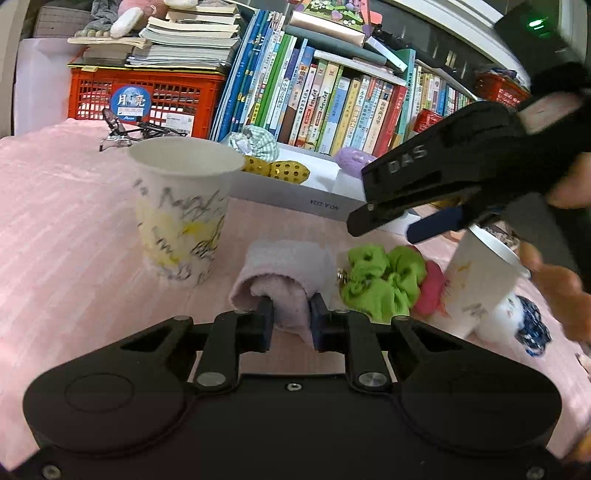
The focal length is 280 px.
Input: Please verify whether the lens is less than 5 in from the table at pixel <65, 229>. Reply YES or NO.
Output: NO.
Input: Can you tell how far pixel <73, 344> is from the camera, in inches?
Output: 4.4 in.
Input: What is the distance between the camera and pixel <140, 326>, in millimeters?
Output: 143 mm.
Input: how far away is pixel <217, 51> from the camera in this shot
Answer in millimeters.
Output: 412 mm.
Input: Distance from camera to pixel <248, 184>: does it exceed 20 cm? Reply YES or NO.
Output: YES.
